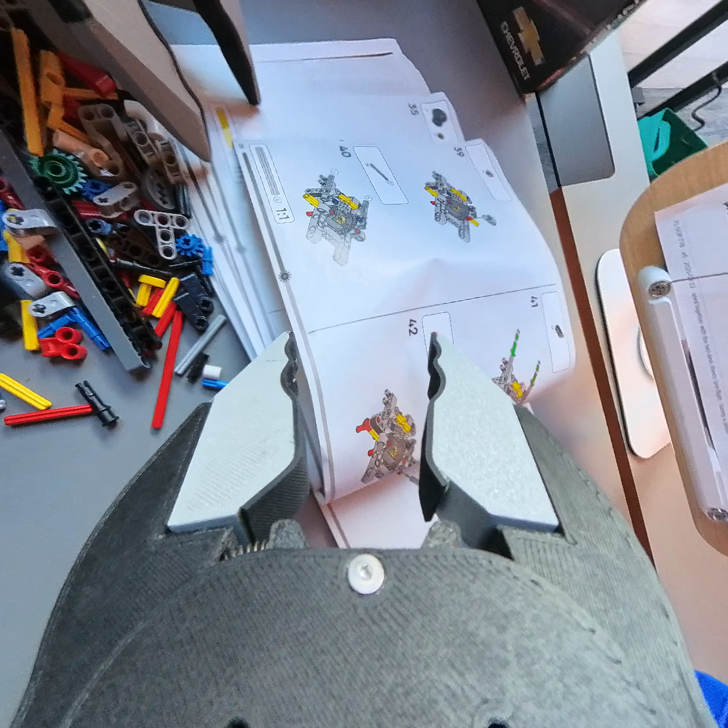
pixel (10, 248) depth (from camera) = 138 millimetres.
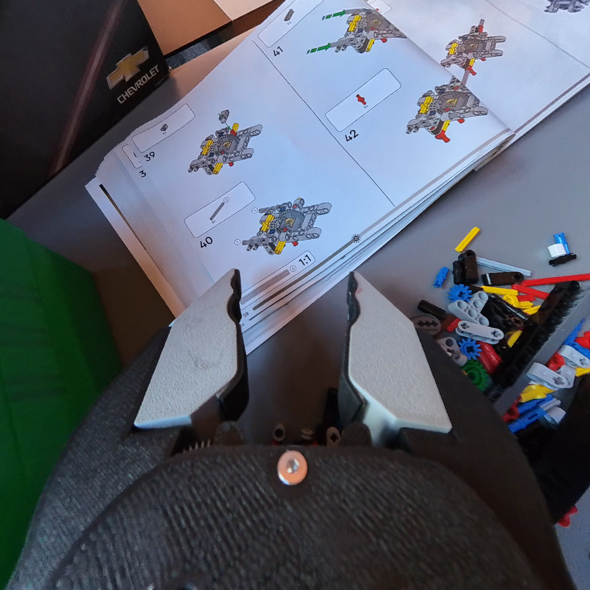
pixel (210, 21) depth (from camera) = 242 millimetres.
